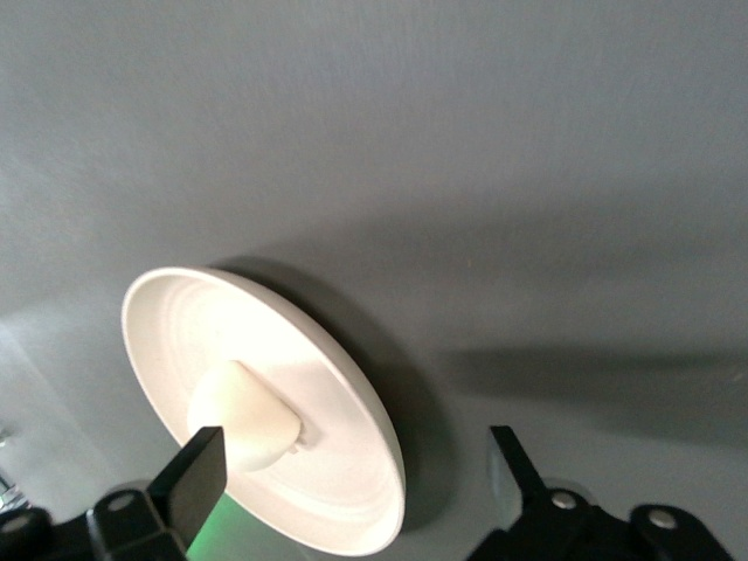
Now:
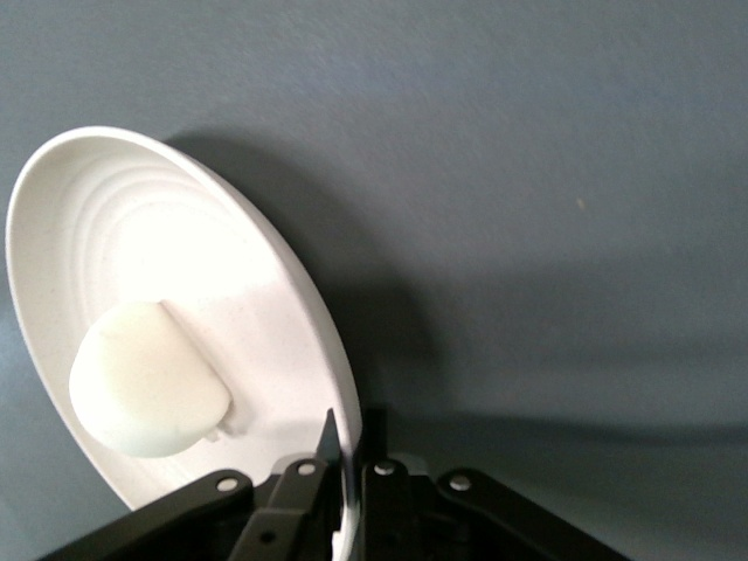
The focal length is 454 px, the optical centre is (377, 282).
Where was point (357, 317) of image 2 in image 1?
[333, 323]
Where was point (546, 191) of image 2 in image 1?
[443, 249]
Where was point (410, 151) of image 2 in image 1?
[354, 217]
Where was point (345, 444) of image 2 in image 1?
moved
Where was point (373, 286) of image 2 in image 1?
[341, 304]
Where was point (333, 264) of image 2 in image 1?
[313, 288]
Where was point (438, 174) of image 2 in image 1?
[374, 234]
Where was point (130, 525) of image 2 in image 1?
on the gripper
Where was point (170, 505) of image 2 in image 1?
on the gripper
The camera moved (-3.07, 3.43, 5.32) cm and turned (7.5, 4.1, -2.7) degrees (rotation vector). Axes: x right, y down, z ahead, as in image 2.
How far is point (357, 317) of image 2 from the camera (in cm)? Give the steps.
In image 1: (333, 323)
Lens distortion: small
Without the rotation = (333, 323) rotated by (-7.5, -4.1, 2.7) degrees = (295, 382)
Parallax in y = 382 − 317 = 65 px
Pixels from centre = 382 − 282 = 100 px
Depth = (focal length × move down − pixels from centre × move ahead) ÷ parallax = (454 × 3.43 − 100 × 5.32) ÷ 65 = (1557.22 − 532) ÷ 65 = 1025.22 ÷ 65 = 15.8 cm
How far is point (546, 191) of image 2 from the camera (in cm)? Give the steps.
In image 1: (443, 249)
Lens distortion: small
Without the rotation = (443, 249) rotated by (-7.5, -4.1, 2.7) degrees = (410, 311)
Parallax in x = 410 − 546 = -136 px
Pixels from centre = 410 − 377 = 33 px
Depth = (focal length × move right − pixels from centre × move ahead) ÷ parallax = (454 × (-3.07) − 33 × 5.32) ÷ (-136) = (-1393.78 − 175.56) ÷ (-136) = -1569.34 ÷ (-136) = 11.5 cm
